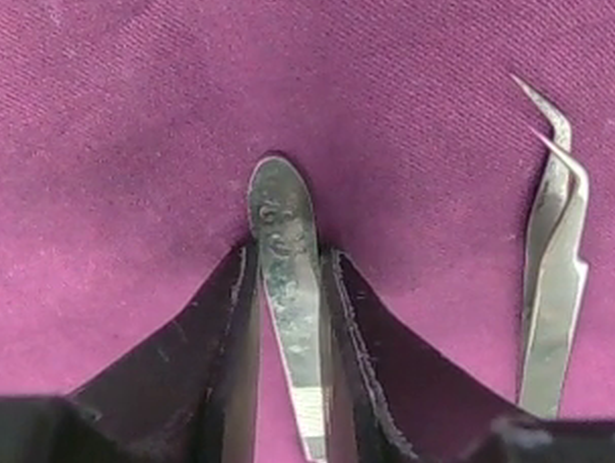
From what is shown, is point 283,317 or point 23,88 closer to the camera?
point 23,88

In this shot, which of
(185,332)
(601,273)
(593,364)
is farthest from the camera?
(593,364)

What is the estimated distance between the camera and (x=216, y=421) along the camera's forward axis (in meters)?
0.08

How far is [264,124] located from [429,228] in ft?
0.12

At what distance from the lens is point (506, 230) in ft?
0.46

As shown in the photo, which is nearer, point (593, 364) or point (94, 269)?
point (94, 269)

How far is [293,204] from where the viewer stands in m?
0.13

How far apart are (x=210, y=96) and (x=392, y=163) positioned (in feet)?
0.10

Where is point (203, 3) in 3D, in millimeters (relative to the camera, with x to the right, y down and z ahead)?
(-14, -31, 105)

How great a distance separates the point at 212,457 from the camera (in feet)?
0.23

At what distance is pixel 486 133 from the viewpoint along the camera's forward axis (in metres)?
0.12

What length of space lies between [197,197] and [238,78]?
2.6cm

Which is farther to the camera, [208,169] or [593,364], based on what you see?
[593,364]

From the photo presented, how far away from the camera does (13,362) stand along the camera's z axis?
0.548 ft

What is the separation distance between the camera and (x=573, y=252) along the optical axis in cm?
14.5

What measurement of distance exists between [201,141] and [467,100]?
4.1cm

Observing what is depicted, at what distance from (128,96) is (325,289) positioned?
4.3 centimetres

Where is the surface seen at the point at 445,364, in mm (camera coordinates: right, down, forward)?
(16, 15, 93)

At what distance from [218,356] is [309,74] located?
0.04 meters

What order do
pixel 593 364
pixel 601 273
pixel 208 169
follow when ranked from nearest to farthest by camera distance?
pixel 208 169 < pixel 601 273 < pixel 593 364

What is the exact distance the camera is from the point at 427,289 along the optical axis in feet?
0.50

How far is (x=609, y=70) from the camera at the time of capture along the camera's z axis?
11.5 centimetres

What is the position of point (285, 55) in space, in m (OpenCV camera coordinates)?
(-0.003, -0.025, 0.112)
